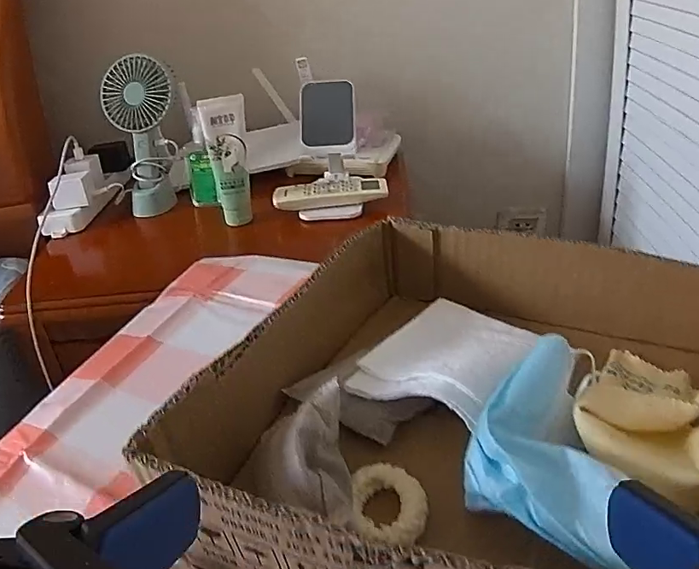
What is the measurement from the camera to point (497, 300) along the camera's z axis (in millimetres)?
417

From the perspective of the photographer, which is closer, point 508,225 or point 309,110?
point 309,110

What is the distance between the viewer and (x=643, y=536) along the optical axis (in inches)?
4.12

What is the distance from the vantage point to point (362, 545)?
0.658 feet

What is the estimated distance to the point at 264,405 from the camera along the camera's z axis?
333 mm

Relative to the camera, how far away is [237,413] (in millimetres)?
315

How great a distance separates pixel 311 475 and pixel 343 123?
542mm

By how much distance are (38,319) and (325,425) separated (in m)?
0.500

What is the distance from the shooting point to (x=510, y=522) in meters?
0.268

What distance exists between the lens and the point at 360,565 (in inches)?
8.10

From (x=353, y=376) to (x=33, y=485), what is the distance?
0.677 feet

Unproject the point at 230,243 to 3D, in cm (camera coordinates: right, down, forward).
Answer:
(-13.5, -4.7, 71.9)

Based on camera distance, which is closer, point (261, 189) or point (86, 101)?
point (261, 189)

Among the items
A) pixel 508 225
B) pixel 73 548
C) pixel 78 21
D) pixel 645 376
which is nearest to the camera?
pixel 73 548

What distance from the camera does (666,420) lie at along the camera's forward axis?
0.281 metres

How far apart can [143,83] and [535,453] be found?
27.61 inches

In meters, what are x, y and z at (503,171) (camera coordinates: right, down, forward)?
(0.248, -0.186, 1.006)

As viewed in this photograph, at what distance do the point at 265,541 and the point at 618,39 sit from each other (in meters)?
0.873

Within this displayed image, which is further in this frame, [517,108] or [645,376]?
[517,108]

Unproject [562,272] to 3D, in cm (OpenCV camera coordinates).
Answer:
(13.3, -0.8, 38.6)

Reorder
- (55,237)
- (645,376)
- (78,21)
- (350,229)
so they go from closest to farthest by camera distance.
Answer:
1. (645,376)
2. (350,229)
3. (55,237)
4. (78,21)

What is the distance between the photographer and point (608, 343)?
0.382 m

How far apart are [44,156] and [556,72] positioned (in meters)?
0.775
